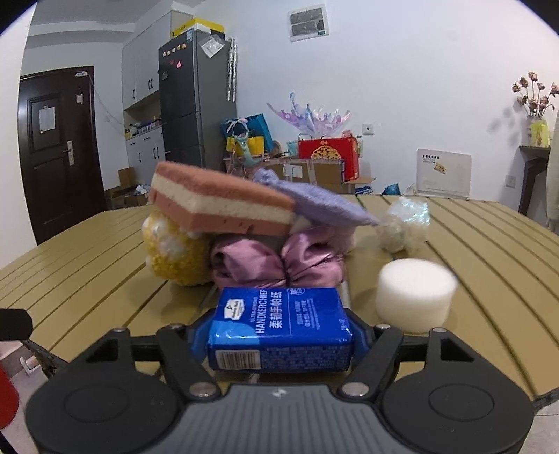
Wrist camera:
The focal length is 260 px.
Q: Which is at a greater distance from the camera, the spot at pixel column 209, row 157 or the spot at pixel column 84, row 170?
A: The spot at pixel column 84, row 170.
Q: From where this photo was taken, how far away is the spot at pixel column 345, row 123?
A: 1.85 m.
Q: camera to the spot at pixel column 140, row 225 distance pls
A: 0.48 m.
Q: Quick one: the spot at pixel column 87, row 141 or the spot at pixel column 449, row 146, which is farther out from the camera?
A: The spot at pixel column 87, row 141.
